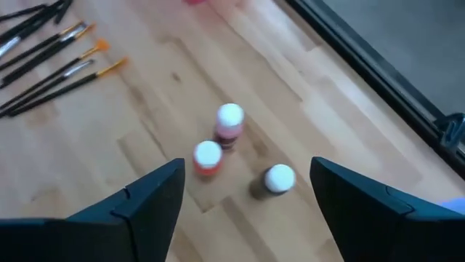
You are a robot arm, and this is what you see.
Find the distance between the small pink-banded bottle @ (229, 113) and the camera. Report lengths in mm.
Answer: 260mm
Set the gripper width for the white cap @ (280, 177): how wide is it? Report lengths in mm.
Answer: 31mm
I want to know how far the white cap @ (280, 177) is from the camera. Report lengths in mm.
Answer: 241mm
